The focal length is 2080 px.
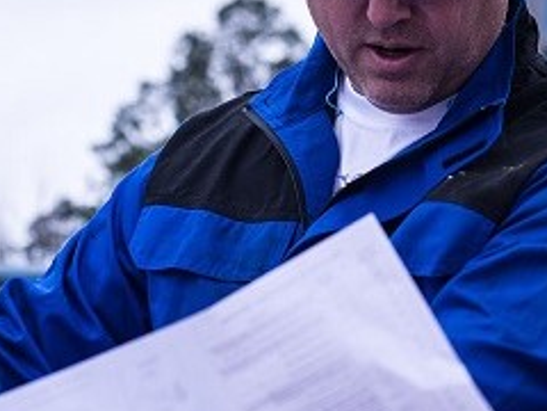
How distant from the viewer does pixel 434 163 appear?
2.78m

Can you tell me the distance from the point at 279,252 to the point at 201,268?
111 millimetres

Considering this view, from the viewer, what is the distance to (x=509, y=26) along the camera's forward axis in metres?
2.95

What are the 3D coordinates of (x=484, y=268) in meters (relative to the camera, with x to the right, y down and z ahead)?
(0.25, 0.08, 2.49)

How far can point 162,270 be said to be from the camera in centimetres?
288

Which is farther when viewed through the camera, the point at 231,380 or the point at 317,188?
the point at 317,188

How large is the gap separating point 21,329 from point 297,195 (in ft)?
1.47

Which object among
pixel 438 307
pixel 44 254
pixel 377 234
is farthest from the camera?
pixel 44 254

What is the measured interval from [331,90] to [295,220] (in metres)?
0.28

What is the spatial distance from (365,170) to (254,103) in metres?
0.25

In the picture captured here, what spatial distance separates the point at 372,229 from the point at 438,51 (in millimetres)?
1055

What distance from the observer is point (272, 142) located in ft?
9.80

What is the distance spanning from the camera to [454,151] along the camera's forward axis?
278 centimetres

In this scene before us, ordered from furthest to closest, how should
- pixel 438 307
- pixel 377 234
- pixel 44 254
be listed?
pixel 44 254, pixel 438 307, pixel 377 234

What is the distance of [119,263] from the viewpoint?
118 inches

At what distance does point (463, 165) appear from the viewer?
2.75 metres

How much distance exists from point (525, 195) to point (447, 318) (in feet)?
0.96

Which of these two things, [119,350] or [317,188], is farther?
[317,188]

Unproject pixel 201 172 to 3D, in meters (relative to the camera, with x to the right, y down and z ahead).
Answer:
(-0.10, -0.05, 2.99)

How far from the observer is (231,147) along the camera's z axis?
119 inches

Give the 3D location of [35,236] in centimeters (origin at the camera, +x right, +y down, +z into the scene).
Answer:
(-200, 26, 1773)

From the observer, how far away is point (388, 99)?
2.90 metres

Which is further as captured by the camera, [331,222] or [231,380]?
[331,222]
